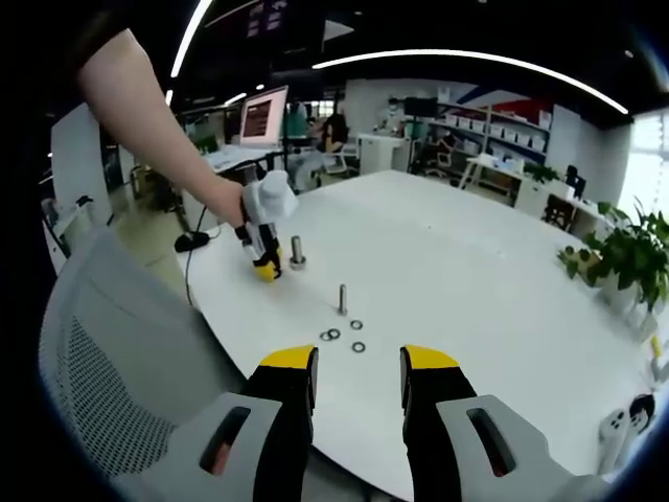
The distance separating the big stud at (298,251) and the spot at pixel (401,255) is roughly 23.2 cm.
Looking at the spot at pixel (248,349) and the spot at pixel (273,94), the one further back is the spot at pixel (273,94).
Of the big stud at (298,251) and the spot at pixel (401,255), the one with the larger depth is the spot at pixel (401,255).
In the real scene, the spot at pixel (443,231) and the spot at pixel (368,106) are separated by 600.1 cm, point to point.
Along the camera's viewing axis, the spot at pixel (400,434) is 18.5 cm out.
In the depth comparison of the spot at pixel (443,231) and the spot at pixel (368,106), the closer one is the spot at pixel (443,231).
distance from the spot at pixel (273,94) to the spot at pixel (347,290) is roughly 78.1 cm
